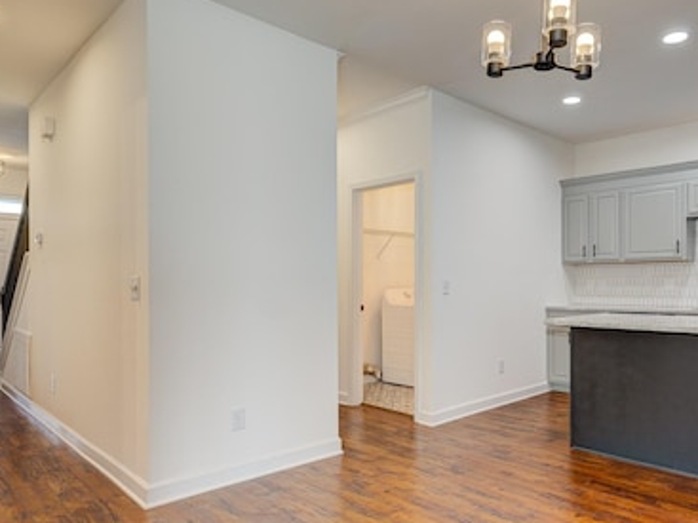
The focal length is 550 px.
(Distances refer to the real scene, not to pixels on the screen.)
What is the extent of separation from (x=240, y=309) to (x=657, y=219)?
4078 millimetres

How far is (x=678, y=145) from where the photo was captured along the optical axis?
5.16 metres

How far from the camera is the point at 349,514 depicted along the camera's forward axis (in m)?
2.79

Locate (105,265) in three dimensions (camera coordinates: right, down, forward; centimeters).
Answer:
(-148, 4, 373)

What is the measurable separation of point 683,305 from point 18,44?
19.6 ft

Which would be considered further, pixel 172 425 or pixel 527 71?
pixel 527 71

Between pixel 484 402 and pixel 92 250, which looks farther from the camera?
pixel 484 402

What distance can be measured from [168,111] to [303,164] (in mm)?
874

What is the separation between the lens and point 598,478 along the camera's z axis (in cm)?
304

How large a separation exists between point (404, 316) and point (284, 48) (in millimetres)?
3283

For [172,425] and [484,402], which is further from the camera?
[484,402]

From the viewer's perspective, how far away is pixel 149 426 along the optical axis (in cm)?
311

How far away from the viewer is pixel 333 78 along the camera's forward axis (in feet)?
13.0

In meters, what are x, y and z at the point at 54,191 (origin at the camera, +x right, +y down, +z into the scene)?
(-2.25, -0.54, 4.80)

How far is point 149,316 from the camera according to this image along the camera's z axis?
10.3 feet

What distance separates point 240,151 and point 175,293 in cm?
94

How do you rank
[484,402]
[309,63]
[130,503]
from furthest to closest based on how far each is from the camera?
[484,402] > [309,63] > [130,503]

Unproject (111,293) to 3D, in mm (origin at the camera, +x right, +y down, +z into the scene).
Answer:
(-1418, 211, 3656)

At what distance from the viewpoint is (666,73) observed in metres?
3.93

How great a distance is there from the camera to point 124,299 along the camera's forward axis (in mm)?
3445

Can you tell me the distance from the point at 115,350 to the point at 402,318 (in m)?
3.26

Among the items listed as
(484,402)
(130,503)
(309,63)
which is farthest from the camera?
(484,402)

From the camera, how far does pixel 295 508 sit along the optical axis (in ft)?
9.58
